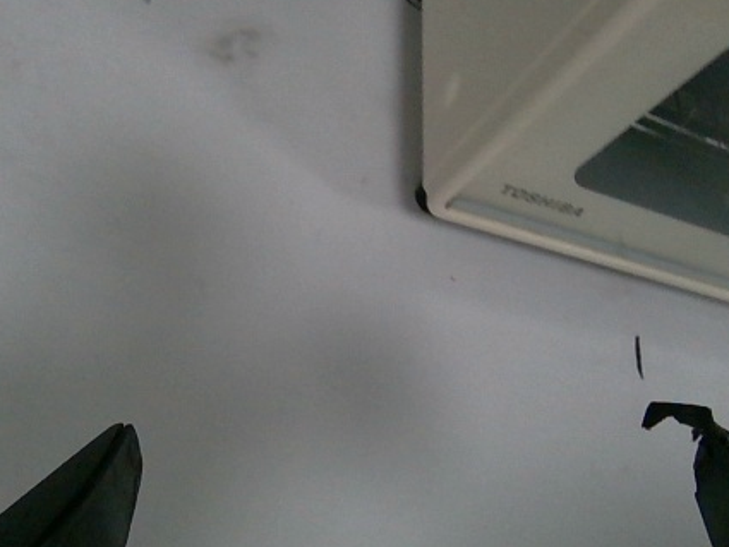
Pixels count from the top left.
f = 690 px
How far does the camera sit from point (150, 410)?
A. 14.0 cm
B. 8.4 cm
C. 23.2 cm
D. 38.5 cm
C
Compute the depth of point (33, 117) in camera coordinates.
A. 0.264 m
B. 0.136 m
A
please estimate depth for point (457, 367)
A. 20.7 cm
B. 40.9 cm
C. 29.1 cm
C
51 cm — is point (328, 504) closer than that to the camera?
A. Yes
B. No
A
